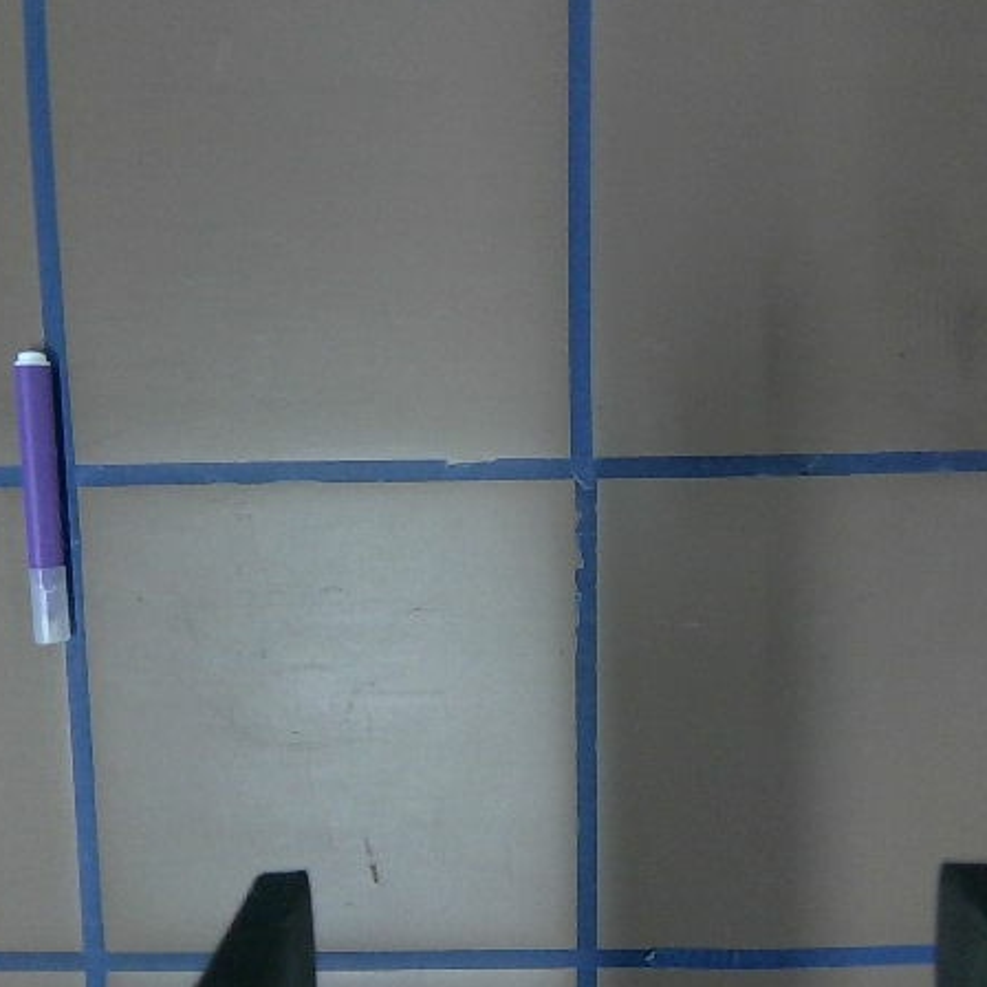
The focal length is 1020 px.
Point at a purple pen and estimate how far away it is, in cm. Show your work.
Location: (31, 369)
Opposite edges: (31, 351), (52, 641)
Apparent size = √((52 − 31)² + (641 − 351)²) = 291 px
Real size ≈ 13.6 cm
Distance = focal length × real size ÷ apparent size = 1020 × 13.6 ÷ 291 = 47.7 cm
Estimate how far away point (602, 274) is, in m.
0.466
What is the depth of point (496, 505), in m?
0.478
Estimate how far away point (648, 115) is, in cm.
45.8
